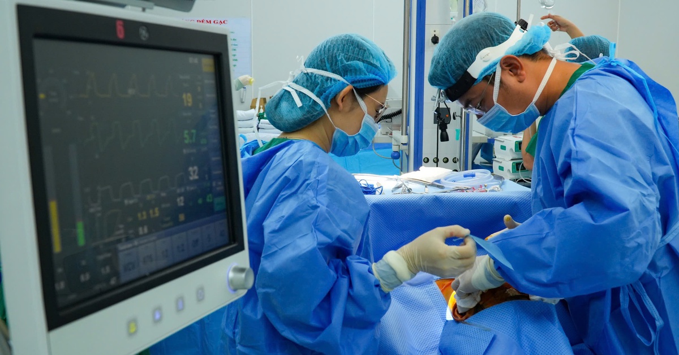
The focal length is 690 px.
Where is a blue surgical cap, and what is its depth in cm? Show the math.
Position in the image: (326, 88)
Opposite edges: (269, 119), (379, 47)
Span in the image = √((379 - 269)² + (119 - 47)²) = 131 px
Actual span ≈ 32.5 cm
Depth = focal length × actual span / span in the image = 690 × 32.5 / 131 = 171.2 cm
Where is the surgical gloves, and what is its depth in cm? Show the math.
Position in the image: (427, 258)
Opposite edges: (374, 273), (475, 243)
Span in the image = √((475 - 374)² + (273 - 243)²) = 105 px
Actual span ≈ 22.5 cm
Depth = focal length × actual span / span in the image = 690 × 22.5 / 105 = 147.9 cm
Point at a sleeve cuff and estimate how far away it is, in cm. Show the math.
Position in the image: (391, 271)
Opposite edges: (386, 291), (396, 252)
Span in the image = √((396 - 386)² + (291 - 252)²) = 40 px
Actual span ≈ 8.6 cm
Depth = focal length × actual span / span in the image = 690 × 8.6 / 40 = 148.3 cm
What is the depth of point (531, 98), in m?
1.754
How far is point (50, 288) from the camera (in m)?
0.882
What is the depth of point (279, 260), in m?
1.363
